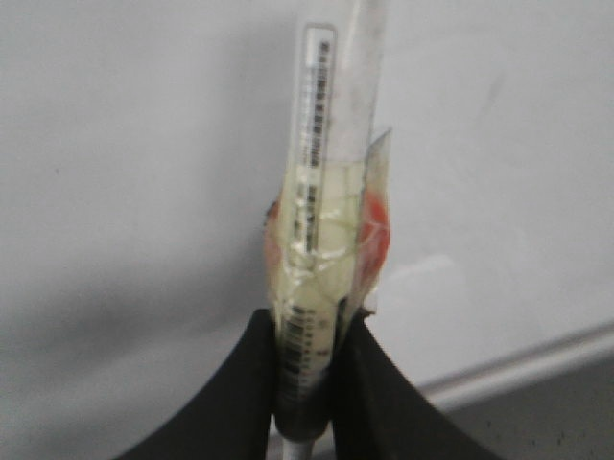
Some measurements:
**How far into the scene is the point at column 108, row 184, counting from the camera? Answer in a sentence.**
The point at column 108, row 184 lies at roughly 138 mm from the camera.

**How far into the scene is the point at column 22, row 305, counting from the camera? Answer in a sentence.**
The point at column 22, row 305 lies at roughly 151 mm from the camera.

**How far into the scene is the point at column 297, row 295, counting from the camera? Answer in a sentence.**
The point at column 297, row 295 lies at roughly 86 mm from the camera.

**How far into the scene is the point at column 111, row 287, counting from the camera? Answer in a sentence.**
The point at column 111, row 287 lies at roughly 154 mm from the camera.

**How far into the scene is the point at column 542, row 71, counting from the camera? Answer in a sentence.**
The point at column 542, row 71 lies at roughly 146 mm from the camera.

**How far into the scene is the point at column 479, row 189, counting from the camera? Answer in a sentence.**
The point at column 479, row 189 lies at roughly 162 mm from the camera.

